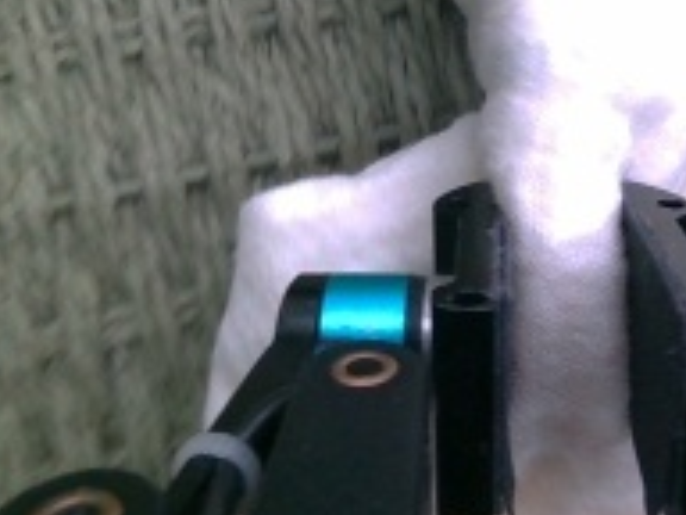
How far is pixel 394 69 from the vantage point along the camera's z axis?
133 mm

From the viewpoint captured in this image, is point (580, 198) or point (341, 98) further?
point (341, 98)

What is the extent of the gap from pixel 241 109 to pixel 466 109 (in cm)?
3.8

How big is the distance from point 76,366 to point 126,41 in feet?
0.175

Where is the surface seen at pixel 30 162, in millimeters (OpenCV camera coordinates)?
(-49, -16, 134)

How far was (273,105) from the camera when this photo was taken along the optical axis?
13.3cm

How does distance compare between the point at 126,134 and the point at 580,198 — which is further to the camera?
the point at 126,134

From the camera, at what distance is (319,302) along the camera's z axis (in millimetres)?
84

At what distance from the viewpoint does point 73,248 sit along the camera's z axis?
0.438 ft

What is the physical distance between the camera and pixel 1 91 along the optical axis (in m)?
0.134

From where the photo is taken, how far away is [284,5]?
133 mm

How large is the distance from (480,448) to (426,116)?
0.070 meters

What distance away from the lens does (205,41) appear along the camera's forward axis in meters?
0.135

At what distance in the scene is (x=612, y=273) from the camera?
0.091 m

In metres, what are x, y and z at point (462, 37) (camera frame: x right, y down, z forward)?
(0.021, -0.039, 0.133)

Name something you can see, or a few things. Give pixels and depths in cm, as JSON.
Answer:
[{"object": "basket wall", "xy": [51, 51], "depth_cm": 13.4}]
